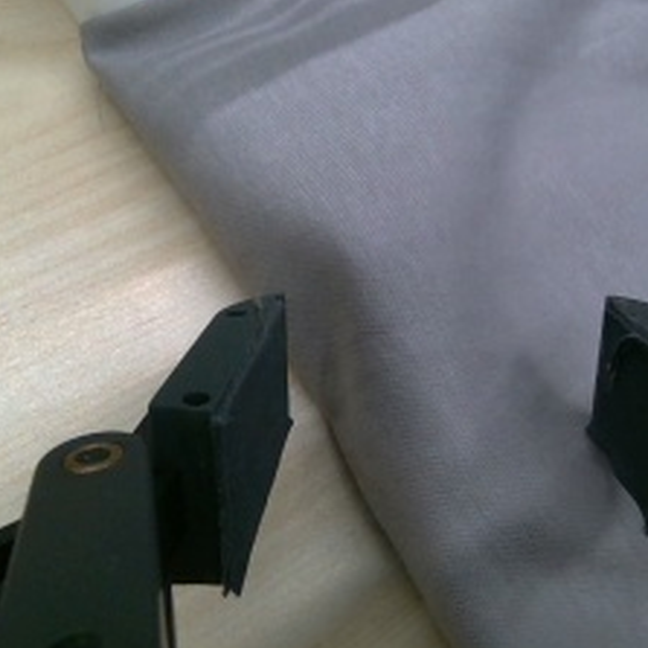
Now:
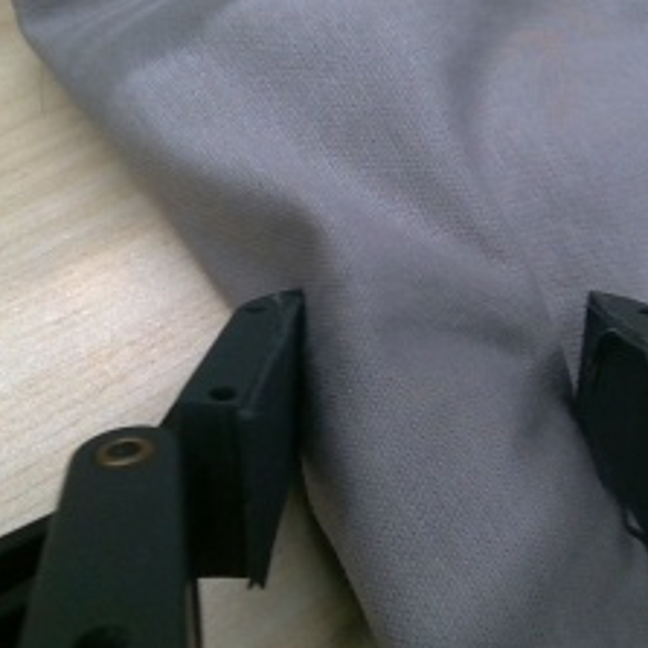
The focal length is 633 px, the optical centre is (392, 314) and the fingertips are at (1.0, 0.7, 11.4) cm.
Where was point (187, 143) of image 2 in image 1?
[255, 178]
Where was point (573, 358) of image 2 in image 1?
[589, 364]
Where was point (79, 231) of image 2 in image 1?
[148, 244]
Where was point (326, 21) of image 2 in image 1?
[382, 75]
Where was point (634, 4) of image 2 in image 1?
[624, 67]
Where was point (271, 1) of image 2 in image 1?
[333, 57]
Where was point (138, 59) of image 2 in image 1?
[214, 101]
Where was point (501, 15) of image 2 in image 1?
[525, 74]
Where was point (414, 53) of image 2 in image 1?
[456, 107]
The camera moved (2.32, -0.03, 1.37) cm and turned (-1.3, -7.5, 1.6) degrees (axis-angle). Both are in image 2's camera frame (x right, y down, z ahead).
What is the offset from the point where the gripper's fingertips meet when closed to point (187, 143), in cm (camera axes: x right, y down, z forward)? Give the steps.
Same point in image 1: (255, 178)
Lens distortion: small
Without the rotation = (255, 178) rotated by (1.3, 7.5, -1.6) degrees = (335, 168)
Parallax in x = 335 - 187 = 148 px
Pixels from centre = 335 - 392 = -57 px
Depth = (focal length * move right - pixels from centre * move ahead) / parallax = (633 * 2.32 - (-57) * 1.37) / 148 = (1468.56 - (-78.09)) / 148 = 1546.65 / 148 = 10.5 cm
Right of the camera = (x - centre x) * depth / focal length = (187 - 392) * 10.5 / 633 = -3.4 cm
Down from the camera = (y - centre y) * depth / focal length = (143 - 314) * 10.5 / 633 = -2.8 cm
Offset = (right, down, depth) - fingertips = (-3.4, -2.8, 10.5) - (1.0, 0.7, 11.4) = (-4.4, -3.5, -0.9) cm
Between the fingers? no
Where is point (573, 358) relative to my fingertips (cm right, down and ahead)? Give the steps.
Same point in image 1: (589, 364)
Lens distortion: small
Without the rotation = (589, 364) rotated by (1.3, 7.5, -1.6) degrees = (685, 345)
Parallax in x = 685 - 573 = 112 px
Pixels from centre = 685 - 392 = 293 px
Depth = (focal length * move right - pixels from centre * move ahead) / parallax = (633 * 2.32 - 293 * 1.37) / 112 = (1468.56 - 401.41) / 112 = 1067.15 / 112 = 9.5 cm
Right of the camera = (x - centre x) * depth / focal length = (573 - 392) * 9.5 / 633 = 2.7 cm
Down from the camera = (y - centre y) * depth / focal length = (358 - 314) * 9.5 / 633 = 0.7 cm
Offset = (right, down, depth) - fingertips = (2.7, 0.7, 9.5) - (1.0, 0.7, 11.4) = (1.7, 0.0, -1.9) cm
Between the fingers? yes
